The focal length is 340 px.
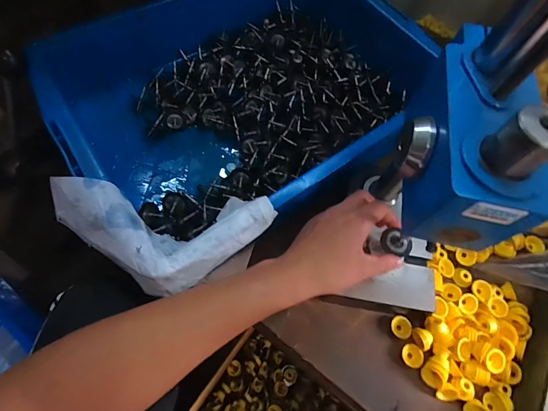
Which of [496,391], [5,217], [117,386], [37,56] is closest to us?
[117,386]

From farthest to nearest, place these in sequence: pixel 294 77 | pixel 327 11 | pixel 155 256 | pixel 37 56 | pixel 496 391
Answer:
pixel 327 11 > pixel 294 77 > pixel 496 391 > pixel 37 56 > pixel 155 256

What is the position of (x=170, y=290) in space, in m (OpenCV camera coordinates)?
(-0.099, 0.080, 0.328)

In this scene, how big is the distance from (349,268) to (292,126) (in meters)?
0.257

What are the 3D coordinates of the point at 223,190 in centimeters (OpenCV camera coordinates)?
(-6.9, -2.1, 46.4)

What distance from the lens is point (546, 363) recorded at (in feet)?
1.317

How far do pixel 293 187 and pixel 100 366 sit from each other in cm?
23.1

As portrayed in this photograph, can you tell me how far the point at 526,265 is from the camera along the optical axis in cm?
46.3

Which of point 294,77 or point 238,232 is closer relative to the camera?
point 238,232

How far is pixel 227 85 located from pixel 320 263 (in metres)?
0.345

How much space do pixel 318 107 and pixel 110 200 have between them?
1.118 ft

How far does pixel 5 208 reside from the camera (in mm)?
766

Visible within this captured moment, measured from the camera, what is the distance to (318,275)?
12.57 inches

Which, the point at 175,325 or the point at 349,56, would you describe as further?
the point at 349,56

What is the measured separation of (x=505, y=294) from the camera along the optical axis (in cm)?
46.4

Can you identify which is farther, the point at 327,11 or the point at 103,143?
the point at 327,11

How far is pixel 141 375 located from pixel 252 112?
1.234 feet

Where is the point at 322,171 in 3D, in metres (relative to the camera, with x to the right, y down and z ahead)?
(0.054, -0.038, 0.385)

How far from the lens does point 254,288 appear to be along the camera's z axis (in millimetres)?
299

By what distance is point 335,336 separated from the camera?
437mm

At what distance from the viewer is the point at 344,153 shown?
0.396m

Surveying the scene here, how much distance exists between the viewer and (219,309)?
291mm

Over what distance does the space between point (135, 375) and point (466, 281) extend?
41.0 centimetres
